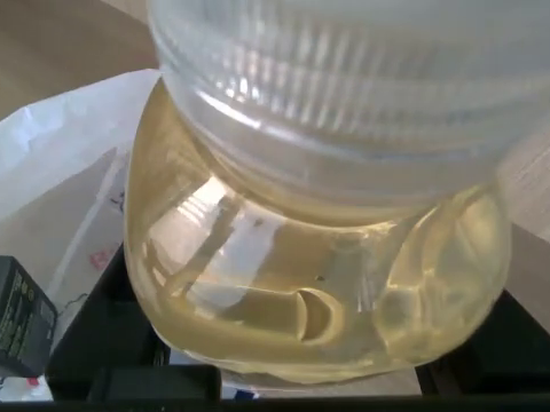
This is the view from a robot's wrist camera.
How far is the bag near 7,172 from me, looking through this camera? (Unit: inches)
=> Depth: 10.1 in.
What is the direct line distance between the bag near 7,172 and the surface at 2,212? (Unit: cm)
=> About 5.0 cm, straight-line.
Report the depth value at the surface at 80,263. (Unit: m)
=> Roughly 0.322 m.
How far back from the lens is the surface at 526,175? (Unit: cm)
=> About 40.2 cm.
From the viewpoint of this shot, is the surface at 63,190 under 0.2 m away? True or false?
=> False
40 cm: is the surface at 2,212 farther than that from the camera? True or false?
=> False
